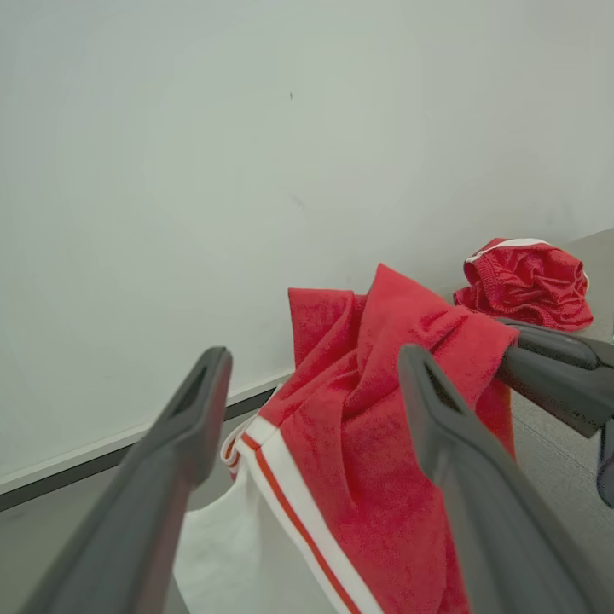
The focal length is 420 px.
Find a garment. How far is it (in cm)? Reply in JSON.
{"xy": [526, 278], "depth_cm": 54.7}
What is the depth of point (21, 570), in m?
0.61
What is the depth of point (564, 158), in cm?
110.7
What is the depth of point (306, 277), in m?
0.81
